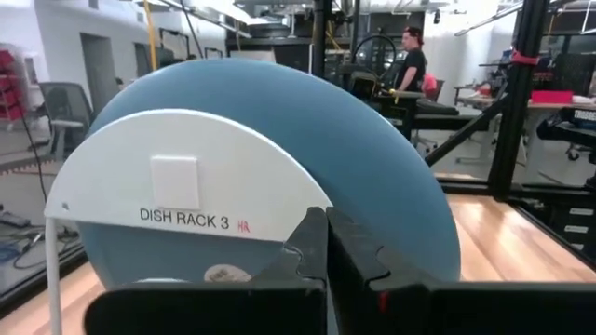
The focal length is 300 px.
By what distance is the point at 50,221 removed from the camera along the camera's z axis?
176 mm

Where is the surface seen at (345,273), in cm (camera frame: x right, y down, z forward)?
(1.1, 2.6, 7.6)

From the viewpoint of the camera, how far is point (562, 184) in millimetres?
745

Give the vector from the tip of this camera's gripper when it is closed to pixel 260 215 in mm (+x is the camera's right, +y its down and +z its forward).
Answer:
(-30, 3, 38)

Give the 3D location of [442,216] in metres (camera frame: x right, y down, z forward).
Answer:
(0.072, 0.023, 0.152)

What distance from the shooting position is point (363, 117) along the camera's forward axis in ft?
0.477

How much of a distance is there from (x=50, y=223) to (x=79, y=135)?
10.676ft

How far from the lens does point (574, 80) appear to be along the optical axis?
9.744ft

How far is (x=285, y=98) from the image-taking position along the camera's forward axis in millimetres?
145

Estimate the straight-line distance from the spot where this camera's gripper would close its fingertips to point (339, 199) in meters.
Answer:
0.037

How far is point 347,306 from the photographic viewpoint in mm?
75

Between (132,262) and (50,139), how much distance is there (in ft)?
11.383

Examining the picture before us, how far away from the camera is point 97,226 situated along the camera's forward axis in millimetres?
186

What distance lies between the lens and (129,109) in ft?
0.532

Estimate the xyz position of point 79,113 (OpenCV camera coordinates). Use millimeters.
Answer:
(-2103, -549, 2843)

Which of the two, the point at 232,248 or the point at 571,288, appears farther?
the point at 232,248

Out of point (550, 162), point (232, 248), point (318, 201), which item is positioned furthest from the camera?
point (550, 162)

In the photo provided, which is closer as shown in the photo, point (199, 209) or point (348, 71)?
point (199, 209)

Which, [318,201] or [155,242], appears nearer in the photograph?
[318,201]

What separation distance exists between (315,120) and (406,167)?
0.050 m

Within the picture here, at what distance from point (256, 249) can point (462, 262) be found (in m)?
0.410

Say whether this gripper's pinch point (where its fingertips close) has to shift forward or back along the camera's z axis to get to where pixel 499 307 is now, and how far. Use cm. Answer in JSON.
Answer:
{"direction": "back", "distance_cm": 7.4}

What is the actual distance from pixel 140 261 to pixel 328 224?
0.149 metres

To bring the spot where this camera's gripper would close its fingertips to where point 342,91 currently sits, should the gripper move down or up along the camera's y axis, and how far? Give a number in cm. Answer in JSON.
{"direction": "up", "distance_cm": 5.8}

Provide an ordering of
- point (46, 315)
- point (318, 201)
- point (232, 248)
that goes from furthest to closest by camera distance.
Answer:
point (46, 315) > point (232, 248) > point (318, 201)

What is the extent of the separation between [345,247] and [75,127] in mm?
3380

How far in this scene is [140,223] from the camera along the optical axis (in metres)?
0.161
